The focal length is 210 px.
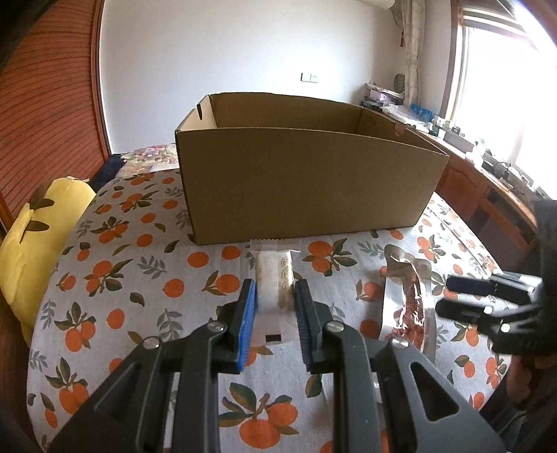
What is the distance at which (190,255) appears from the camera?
0.21 metres

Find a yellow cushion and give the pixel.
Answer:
[31,237]

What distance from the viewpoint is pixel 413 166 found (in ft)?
0.64

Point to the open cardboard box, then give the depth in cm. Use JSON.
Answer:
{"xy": [306, 184], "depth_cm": 18.7}

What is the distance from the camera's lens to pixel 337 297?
7.29 inches

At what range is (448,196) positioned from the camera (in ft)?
3.62

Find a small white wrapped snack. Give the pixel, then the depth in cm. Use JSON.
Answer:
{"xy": [273, 278], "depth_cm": 12.2}

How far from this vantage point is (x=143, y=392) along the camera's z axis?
0.04 m

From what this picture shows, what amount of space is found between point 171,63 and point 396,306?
207.0 cm

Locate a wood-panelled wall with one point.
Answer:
(45, 104)

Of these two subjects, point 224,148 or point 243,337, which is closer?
point 243,337

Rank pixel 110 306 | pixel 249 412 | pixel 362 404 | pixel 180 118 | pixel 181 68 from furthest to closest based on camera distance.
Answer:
pixel 180 118
pixel 181 68
pixel 110 306
pixel 249 412
pixel 362 404

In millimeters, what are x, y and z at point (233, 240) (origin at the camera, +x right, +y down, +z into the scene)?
(-45, 9, 220)

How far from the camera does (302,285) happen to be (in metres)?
0.11

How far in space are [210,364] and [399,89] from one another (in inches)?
100.69

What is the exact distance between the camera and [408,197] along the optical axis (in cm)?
22.8

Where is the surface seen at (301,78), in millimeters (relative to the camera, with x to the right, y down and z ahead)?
(225, -1396, 1593)

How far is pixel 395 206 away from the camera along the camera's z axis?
23.5cm

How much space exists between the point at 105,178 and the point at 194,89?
1.28m

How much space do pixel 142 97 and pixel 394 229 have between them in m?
2.09

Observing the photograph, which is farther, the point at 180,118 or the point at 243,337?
the point at 180,118
